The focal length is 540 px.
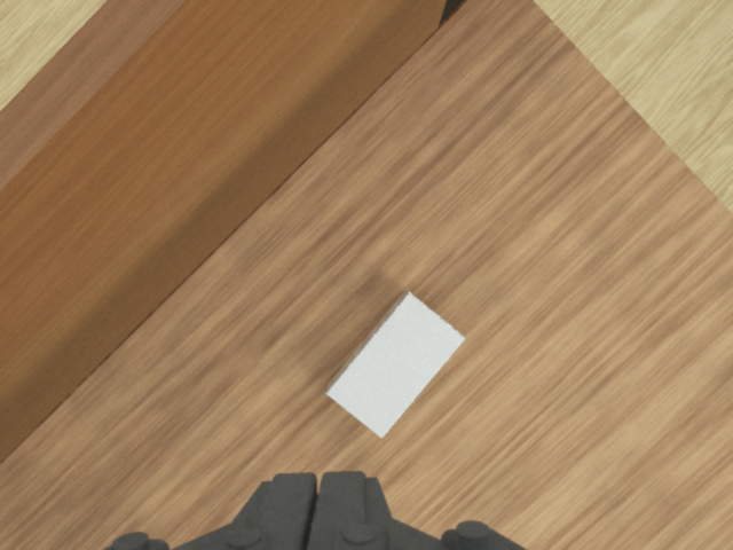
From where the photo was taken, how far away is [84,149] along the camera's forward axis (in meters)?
0.221

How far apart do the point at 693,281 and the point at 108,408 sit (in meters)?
0.419

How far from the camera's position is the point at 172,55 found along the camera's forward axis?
0.708 feet

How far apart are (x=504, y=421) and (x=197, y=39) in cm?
30.5

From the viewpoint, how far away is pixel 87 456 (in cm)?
38.3

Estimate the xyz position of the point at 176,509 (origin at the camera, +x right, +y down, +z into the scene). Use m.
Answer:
(-0.136, 0.168, 0.385)

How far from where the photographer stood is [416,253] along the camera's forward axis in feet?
1.222

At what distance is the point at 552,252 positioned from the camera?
0.372 m

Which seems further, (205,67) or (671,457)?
(671,457)

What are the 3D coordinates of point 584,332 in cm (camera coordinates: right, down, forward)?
(15.2, 4.0, 37.5)

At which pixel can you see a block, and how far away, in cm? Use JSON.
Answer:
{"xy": [394, 363], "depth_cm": 35.0}

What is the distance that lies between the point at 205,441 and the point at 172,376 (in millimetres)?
52

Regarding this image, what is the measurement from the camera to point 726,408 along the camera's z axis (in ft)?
1.238

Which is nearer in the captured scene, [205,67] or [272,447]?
[205,67]

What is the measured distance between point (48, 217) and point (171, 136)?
70mm

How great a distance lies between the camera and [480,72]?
1.196ft

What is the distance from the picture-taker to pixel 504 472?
1.252 ft

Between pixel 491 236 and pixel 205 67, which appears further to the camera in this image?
pixel 491 236
